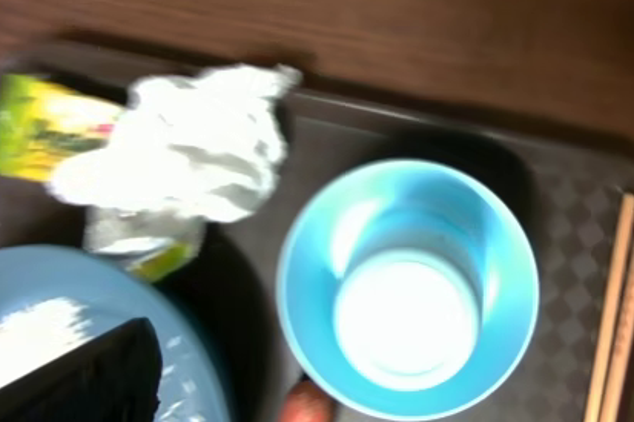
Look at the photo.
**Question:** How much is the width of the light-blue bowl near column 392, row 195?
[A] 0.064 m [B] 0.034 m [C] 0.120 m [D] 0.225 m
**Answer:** [C] 0.120 m

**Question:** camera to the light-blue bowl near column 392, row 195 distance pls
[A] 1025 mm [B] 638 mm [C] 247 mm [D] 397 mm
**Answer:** [C] 247 mm

